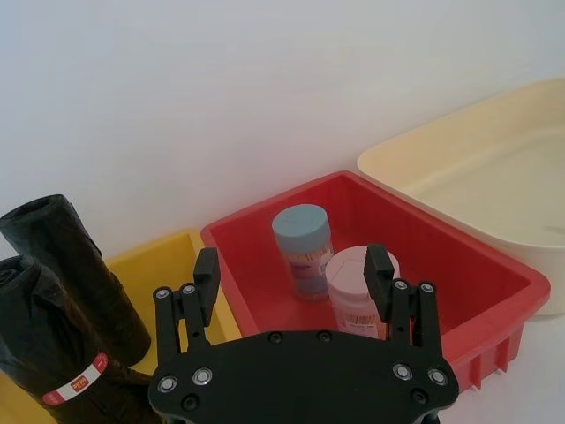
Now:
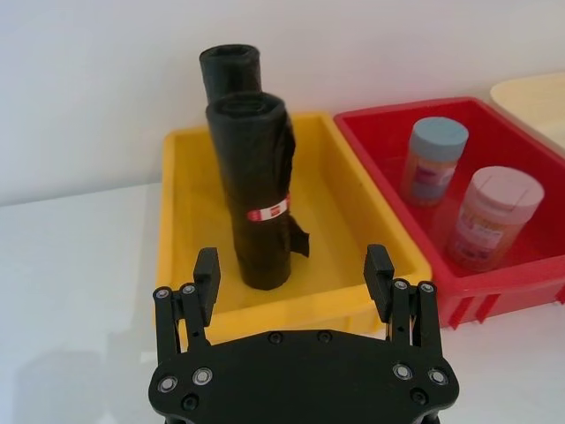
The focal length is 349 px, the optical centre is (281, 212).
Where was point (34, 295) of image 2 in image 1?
out of view
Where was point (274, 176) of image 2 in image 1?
[54, 347]
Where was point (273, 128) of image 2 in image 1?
[19, 299]
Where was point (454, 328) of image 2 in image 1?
out of view
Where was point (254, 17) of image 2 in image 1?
[84, 159]
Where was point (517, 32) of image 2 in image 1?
[366, 104]
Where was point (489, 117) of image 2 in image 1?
[360, 188]
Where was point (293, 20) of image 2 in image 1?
[128, 152]
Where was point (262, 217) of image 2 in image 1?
[67, 396]
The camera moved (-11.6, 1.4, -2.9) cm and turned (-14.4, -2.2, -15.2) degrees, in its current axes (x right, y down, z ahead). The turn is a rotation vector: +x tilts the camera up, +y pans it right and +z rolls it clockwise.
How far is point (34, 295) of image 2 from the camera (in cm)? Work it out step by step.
Match in image 1: out of view, so can't triangulate
Estimated depth ≈ 30.6 cm
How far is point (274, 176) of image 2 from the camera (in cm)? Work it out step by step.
Match in image 1: (54, 347)
Lens distortion: small
Without the rotation = (54, 347) rotated by (14.4, 2.2, 15.2) degrees = (67, 195)
Parallax in x = 67 - 274 = -207 px
Pixels from centre = 67 - 281 = -214 px
Depth = (focal length × move right - pixels from centre × move ahead) / parallax = (349 × (-11.6) - (-214) × (-2.9)) / (-207) = (-4048.4 - 620.6) / (-207) = -4669 / (-207) = 22.6 cm
